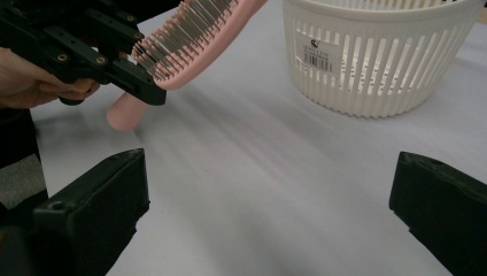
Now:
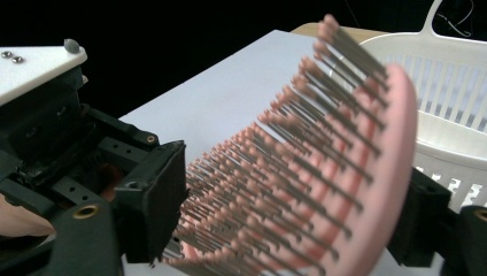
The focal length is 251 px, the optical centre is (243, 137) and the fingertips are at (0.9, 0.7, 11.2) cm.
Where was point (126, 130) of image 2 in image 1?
[110, 5]
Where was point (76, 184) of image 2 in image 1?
[64, 32]
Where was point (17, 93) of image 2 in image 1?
out of view
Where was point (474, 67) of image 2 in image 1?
out of view
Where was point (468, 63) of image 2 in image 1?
out of view
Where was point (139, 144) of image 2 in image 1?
[121, 19]
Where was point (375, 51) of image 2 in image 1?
out of view
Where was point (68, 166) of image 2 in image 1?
[56, 18]
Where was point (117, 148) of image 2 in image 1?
[100, 18]
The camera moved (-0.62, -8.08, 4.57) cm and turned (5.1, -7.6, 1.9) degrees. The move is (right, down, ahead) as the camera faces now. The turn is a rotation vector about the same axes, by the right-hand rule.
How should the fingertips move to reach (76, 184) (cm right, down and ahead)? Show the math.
Match in image 1: (64, 32)
Lens distortion: small
With the camera's turn undone = (64, 32) rotated by (-5.1, 7.6, -1.9) degrees = (112, 69)
Disparity in y = 69 − 184 = -115 px
Pixels from centre = 69 − 137 = -68 px
Depth = (focal length × move down − pixels from centre × move ahead) ÷ disparity = (251 × (-8.08) − (-68) × 4.57) ÷ (-115) = (-2028.08 − (-310.76)) ÷ (-115) = -1717.32 ÷ (-115) = 14.9 cm
Right of the camera = (x − centre x) × depth ÷ focal length = (76 − 243) × 14.9 ÷ 251 = -9.9 cm
Down from the camera = (y − centre y) × depth ÷ focal length = (184 − 137) × 14.9 ÷ 251 = 2.8 cm
Offset = (right, down, depth) − fingertips = (-9.9, 2.8, 14.9) − (0.9, 0.7, 11.2) = (-10.8, 2.1, 3.7) cm
If I closed now, would that point be between the fingertips? no
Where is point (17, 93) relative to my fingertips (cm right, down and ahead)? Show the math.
Match in image 1: out of view, so can't triangulate
Depth by eye ≈ 11.7 cm
Right of the camera = (x − centre x) × depth ÷ focal length = (17 − 243) × 11.7 ÷ 251 = -10.5 cm
Down from the camera = (y − centre y) × depth ÷ focal length = (93 − 137) × 11.7 ÷ 251 = -2.1 cm
Offset = (right, down, depth) − fingertips = (-10.5, -2.1, 11.7) − (0.9, 0.7, 11.2) = (-11.4, -2.8, 0.5) cm
If I closed now, would that point be between the fingertips? no
